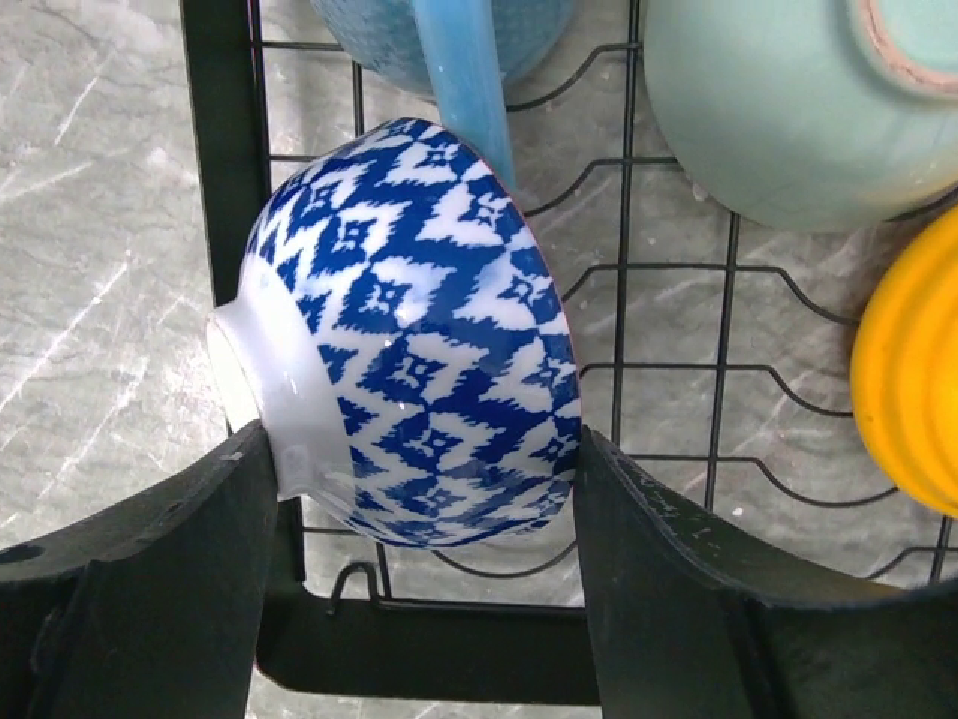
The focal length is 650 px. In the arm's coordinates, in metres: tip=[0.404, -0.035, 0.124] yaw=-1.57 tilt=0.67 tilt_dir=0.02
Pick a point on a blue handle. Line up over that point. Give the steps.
Blue handle: pixel (464, 83)
Spot straight below the gripper: (434, 439)
Offset right in the image ≈ 0.007 m
Offset up in the image ≈ 0.077 m
Image right, in the arm's axes = (cos(yaw), sin(yaw)) = (cos(-1.57), sin(-1.57)) = (0.001, -1.000)
Image up, in the arm's axes = (-sin(yaw), cos(yaw)) = (1.000, 0.001)
Move = offset right · image right + offset up · image up = 0.007 · (0.001, -1.000) + 0.077 · (1.000, 0.001) = (0.077, -0.007) m
New position = tip + move = (0.404, -0.035) + (0.077, -0.007) = (0.481, -0.042) m
Length of the move = √(0.077² + (-0.007)²) = 0.077 m
Already lined up (within 0.02 m)? 0.077 ≥ 0.02, so no
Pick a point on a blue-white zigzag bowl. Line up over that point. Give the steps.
Blue-white zigzag bowl: pixel (419, 322)
Spot straight below the gripper: (434, 439)
Offset right in the image ≈ -0.001 m
Offset up in the image ≈ 0.030 m
Image right, in the arm's axes = (cos(yaw), sin(yaw)) = (cos(-1.57), sin(-1.57)) = (0.001, -1.000)
Image up, in the arm's axes = (-sin(yaw), cos(yaw)) = (1.000, 0.001)
Move = offset right · image right + offset up · image up = -0.001 · (0.001, -1.000) + 0.030 · (1.000, 0.001) = (0.030, 0.001) m
New position = tip + move = (0.404, -0.035) + (0.030, 0.001) = (0.434, -0.034) m
Length of the move = √(0.030² + 0.001²) = 0.030 m
Already lined up (within 0.02 m)? 0.030 ≥ 0.02, so no
